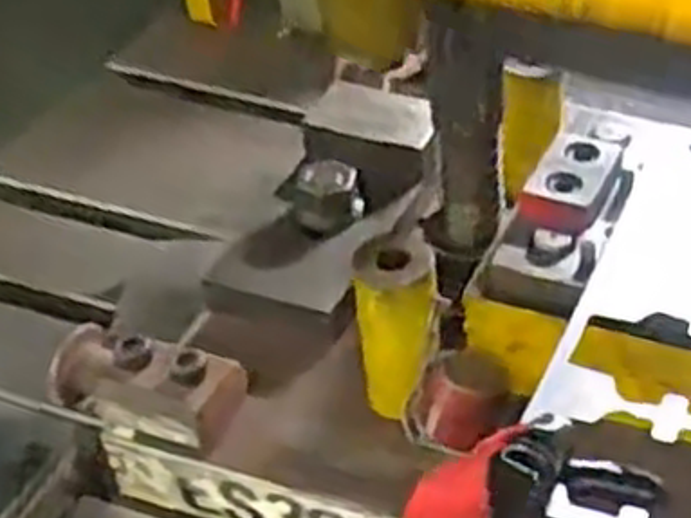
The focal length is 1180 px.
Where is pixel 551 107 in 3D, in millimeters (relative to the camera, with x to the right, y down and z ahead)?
(127, -94, 728)

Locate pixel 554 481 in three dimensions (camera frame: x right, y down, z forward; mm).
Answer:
(84, 90, 472)

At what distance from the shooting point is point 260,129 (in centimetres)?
113.1

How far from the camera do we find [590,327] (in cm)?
55.5

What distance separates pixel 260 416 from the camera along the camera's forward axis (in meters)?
0.65

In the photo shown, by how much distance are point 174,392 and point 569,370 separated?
21.0cm

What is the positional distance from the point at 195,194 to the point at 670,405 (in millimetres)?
691

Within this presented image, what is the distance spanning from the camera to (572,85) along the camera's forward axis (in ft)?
2.43

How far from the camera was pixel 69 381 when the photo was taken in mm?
651

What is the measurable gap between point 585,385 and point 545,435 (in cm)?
5.4

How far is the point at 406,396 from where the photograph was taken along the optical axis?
60.9 cm

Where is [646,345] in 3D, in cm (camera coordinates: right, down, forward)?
(14.4, 4.1, 55.5)

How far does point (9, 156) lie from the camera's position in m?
1.13

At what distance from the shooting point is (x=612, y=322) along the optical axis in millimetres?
555

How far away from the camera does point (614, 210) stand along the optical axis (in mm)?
615
